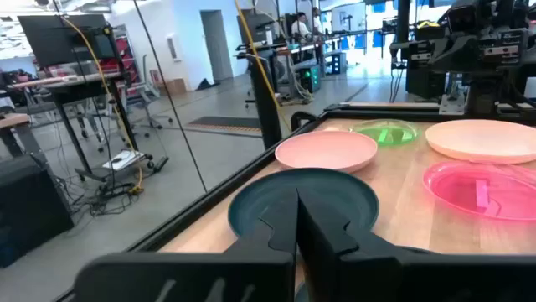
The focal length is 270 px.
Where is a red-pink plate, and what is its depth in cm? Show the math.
Location: (336, 150)
Endpoints: (277, 147), (375, 153)
Size in pixels = sqrt((375 - 277)**2 + (153 - 147)**2) = 98 px
Actual size ~ 19.0 cm
Depth = focal length * actual size / size in pixels = 270 * 19.0 / 98 = 52.3 cm
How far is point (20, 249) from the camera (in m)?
1.765
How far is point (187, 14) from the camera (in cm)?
577.0
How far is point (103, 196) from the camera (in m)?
2.350
